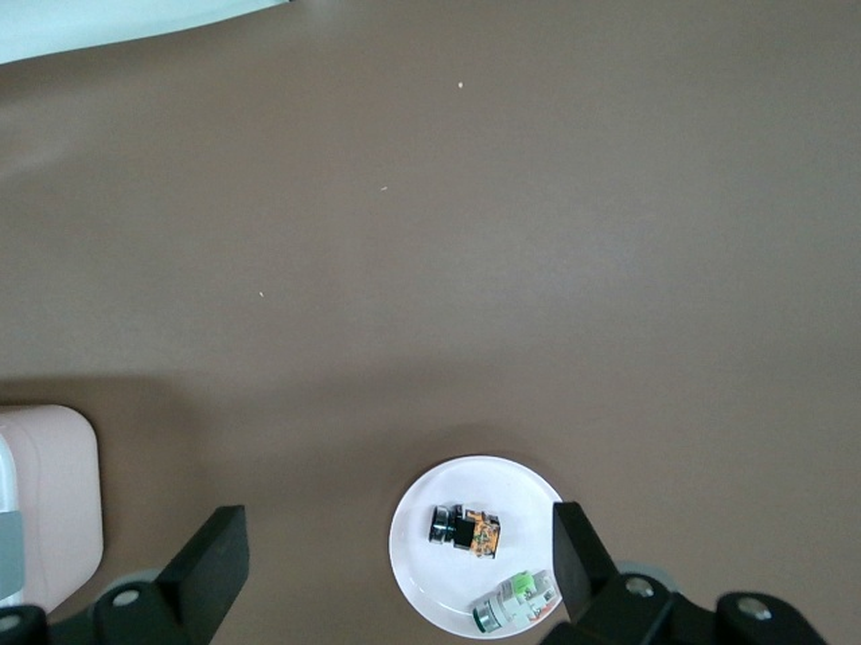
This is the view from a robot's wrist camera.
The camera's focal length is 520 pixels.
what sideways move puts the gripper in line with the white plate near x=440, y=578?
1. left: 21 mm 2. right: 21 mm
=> 2
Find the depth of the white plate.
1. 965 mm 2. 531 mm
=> 2
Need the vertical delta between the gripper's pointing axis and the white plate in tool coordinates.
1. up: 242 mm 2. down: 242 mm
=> 2
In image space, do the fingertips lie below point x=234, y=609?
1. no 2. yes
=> 1
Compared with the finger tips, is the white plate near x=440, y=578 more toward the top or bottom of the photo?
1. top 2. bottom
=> 2
